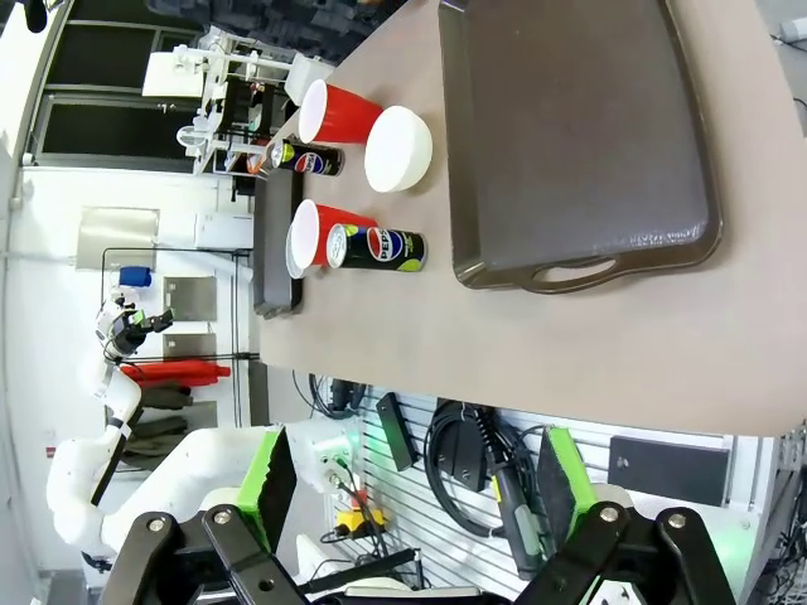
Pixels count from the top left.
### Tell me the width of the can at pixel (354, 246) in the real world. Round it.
It measures about 2 inches.

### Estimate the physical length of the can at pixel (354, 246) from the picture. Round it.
It's 5 inches long.

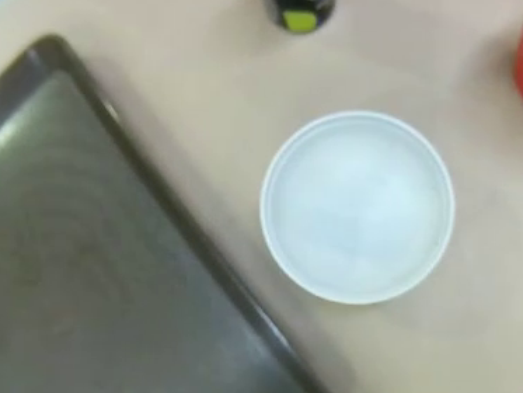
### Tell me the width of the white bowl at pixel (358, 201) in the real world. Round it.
It measures about 5 inches.

